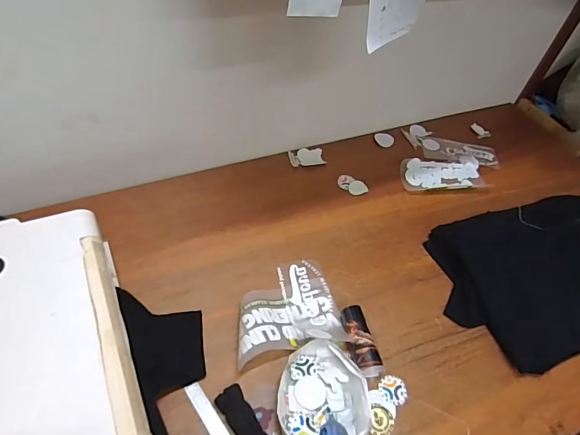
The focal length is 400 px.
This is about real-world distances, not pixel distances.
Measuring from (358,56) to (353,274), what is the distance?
0.64 m

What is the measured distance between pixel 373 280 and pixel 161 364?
0.49 meters

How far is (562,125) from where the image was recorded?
1.40 m

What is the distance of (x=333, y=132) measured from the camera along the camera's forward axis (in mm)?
1251

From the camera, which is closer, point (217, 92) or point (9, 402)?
point (9, 402)

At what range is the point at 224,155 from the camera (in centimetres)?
115.7

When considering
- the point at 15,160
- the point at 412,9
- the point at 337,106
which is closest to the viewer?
the point at 412,9

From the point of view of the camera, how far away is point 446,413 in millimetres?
763

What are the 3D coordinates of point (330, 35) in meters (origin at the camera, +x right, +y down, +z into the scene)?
(0.114, -0.506, 1.104)

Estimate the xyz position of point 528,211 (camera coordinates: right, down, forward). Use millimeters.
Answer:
(637, -17, 1064)

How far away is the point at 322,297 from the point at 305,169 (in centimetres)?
41.2

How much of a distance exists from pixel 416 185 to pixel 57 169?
0.94 meters

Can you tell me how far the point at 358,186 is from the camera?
111.2cm

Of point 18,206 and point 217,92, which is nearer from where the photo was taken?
point 18,206

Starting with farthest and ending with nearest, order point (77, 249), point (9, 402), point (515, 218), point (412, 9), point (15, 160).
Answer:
point (515, 218), point (15, 160), point (77, 249), point (412, 9), point (9, 402)

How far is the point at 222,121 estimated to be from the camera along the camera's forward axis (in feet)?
3.66

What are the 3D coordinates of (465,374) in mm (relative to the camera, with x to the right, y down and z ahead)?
(362, 325, 824)

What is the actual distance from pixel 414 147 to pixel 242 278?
719mm

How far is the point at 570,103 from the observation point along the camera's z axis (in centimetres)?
136.0

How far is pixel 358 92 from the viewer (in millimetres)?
1213

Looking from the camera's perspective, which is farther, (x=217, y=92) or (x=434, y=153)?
(x=434, y=153)

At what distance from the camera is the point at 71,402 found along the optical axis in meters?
0.54

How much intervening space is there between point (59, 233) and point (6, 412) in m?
0.29
